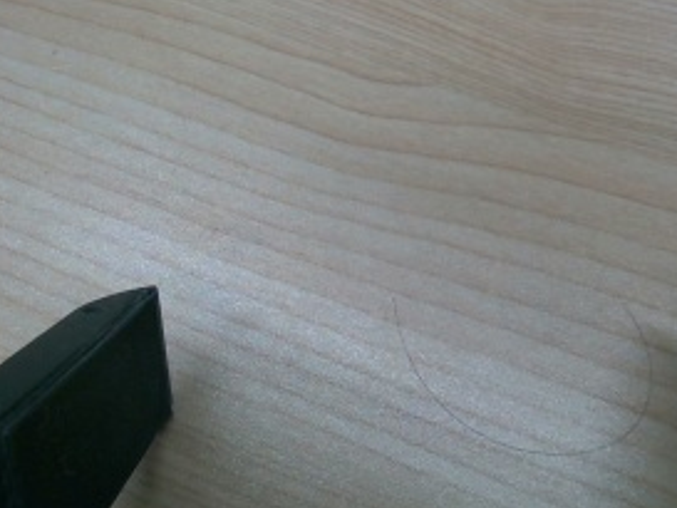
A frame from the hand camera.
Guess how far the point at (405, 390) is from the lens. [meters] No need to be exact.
0.10 meters
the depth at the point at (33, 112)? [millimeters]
128 millimeters
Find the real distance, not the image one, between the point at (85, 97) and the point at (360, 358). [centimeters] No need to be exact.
9 centimeters
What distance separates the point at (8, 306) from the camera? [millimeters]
109 millimeters
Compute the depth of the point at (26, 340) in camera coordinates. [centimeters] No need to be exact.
11 centimeters
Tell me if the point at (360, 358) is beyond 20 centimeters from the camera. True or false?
false
